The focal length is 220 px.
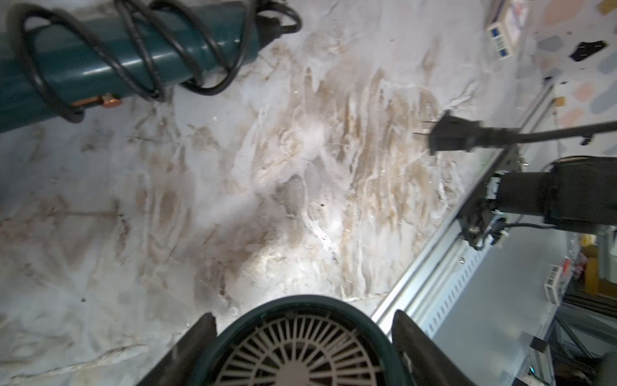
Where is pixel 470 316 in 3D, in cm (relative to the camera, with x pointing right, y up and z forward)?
(30.5, -19.8, 39.8)

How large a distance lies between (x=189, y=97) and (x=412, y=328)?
0.191 metres

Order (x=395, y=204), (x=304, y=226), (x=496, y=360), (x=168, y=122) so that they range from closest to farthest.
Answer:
(x=168, y=122)
(x=304, y=226)
(x=395, y=204)
(x=496, y=360)

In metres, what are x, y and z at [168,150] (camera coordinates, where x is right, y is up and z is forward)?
(-0.100, 0.034, 0.159)

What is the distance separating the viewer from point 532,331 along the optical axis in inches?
22.15

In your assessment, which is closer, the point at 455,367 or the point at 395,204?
the point at 455,367

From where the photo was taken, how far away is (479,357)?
42.9cm

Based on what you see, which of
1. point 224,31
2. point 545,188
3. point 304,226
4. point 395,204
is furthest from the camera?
point 545,188

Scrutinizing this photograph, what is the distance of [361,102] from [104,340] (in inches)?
11.54

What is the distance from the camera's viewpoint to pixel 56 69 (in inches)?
3.88

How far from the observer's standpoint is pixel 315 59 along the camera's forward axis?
21.0cm

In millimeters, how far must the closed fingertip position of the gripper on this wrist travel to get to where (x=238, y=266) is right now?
112

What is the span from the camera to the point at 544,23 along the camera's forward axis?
0.433 metres

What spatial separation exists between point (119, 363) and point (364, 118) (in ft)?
0.969

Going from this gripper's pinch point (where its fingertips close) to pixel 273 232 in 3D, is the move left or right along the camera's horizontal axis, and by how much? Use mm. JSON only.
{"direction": "left", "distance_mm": 29}

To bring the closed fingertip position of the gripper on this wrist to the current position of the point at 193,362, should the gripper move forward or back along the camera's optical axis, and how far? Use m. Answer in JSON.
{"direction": "back", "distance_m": 0.025}

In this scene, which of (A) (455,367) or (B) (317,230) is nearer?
(A) (455,367)

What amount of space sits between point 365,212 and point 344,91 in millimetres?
128

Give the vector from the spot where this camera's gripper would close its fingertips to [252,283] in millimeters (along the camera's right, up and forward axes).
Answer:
(-48, -20, 102)

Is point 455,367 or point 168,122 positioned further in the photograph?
point 168,122

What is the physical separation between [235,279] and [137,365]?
8.6 centimetres

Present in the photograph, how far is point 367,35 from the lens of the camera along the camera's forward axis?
0.778 ft

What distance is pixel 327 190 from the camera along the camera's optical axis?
0.749 feet

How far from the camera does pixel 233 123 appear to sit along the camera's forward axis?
179 millimetres

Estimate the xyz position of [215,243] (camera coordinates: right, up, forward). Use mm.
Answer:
(-74, -33, 180)

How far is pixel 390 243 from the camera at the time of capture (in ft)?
0.921

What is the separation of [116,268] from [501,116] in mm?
580
